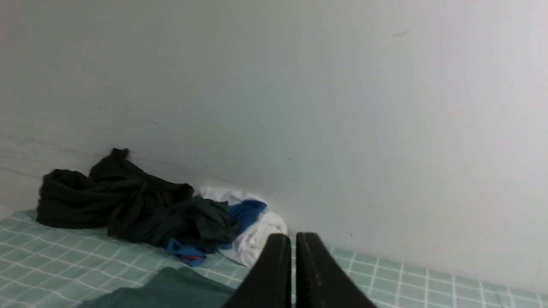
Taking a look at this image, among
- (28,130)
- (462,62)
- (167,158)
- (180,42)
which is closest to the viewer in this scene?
(462,62)

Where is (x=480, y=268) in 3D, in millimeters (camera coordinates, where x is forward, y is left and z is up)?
(744, -377, -204)

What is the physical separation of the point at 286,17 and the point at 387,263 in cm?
52.7

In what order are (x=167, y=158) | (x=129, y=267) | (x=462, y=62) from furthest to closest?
(x=167, y=158)
(x=129, y=267)
(x=462, y=62)

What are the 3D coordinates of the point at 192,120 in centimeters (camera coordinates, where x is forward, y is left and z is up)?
(89.2, 20.6, 9.3)

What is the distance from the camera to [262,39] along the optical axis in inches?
30.01

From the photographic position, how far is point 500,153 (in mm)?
665

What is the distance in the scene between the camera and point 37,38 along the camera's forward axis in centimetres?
98.4

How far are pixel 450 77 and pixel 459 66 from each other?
2.2 cm

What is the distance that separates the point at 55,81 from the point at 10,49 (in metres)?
0.167

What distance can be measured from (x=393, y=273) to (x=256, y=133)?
397mm

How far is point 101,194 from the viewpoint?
85.0cm

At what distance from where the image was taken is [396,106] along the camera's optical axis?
70.5 cm

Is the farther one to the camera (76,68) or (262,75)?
(76,68)

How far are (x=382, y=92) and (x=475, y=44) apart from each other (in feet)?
0.536

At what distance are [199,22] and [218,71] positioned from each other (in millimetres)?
104

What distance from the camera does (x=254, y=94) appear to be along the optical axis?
807 mm

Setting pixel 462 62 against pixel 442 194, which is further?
pixel 442 194

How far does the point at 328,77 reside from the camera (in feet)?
2.416

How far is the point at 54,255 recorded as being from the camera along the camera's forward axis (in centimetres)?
75.3

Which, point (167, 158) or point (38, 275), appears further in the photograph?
point (167, 158)

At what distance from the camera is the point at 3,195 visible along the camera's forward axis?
1.059 meters

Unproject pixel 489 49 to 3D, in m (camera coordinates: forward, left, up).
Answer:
(0.624, -0.332, 0.179)
